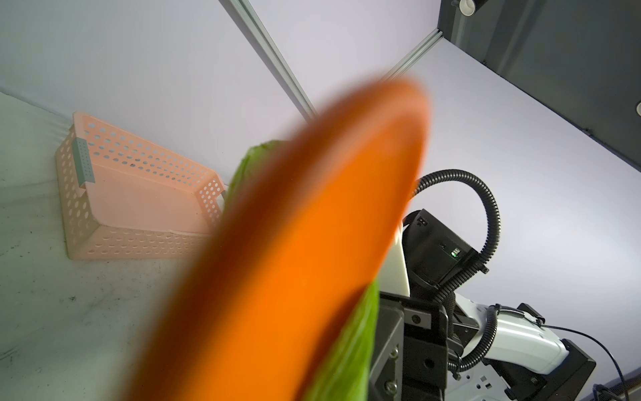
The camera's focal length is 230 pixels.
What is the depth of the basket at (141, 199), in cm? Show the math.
Actual size ≈ 22.6 cm
Opposite edges: (105, 258), (155, 144)
Size in pixels = √((155 − 105)² + (258 − 144)²) = 124 px
Depth = focal length × actual size / size in pixels = 230 × 22.6 / 124 = 41.9 cm
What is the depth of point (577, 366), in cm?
28.7
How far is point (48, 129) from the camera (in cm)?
37.6
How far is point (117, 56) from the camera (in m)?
0.422
